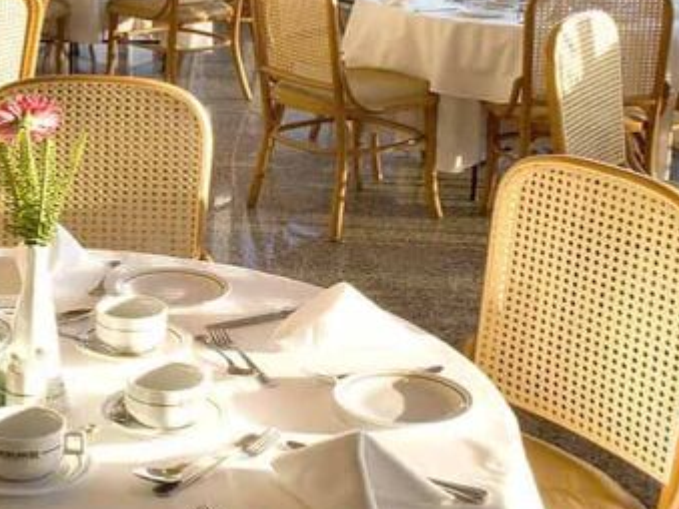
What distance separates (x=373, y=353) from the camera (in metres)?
2.42

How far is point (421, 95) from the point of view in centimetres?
604

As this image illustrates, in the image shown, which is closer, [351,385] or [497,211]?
[351,385]

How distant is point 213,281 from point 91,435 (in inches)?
26.2

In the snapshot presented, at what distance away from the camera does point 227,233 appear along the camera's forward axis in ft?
19.3

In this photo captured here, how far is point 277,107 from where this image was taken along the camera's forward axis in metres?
6.22

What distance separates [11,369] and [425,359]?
23.5 inches

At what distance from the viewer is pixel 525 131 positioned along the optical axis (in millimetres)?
5693

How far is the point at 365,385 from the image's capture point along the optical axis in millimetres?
2271

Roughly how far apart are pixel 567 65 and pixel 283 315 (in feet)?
5.94

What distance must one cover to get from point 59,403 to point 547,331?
3.23 feet

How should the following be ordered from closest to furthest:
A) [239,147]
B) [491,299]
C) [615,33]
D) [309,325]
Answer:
[309,325] < [491,299] < [615,33] < [239,147]

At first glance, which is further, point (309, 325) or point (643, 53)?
point (643, 53)

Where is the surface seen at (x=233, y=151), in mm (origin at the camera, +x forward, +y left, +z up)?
(7133, 446, 433)

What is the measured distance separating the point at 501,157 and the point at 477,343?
426cm

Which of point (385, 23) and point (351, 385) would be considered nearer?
point (351, 385)

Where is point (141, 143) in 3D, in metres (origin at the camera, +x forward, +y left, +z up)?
(3.34, 0.39, 0.22)

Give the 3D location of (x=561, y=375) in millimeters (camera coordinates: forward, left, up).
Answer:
(2824, -357, -194)

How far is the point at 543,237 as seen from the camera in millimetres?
2841

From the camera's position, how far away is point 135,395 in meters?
2.11

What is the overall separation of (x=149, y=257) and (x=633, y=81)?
3.17 meters

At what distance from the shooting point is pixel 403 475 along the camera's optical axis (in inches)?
75.7

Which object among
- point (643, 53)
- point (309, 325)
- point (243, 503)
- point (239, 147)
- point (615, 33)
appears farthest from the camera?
point (239, 147)
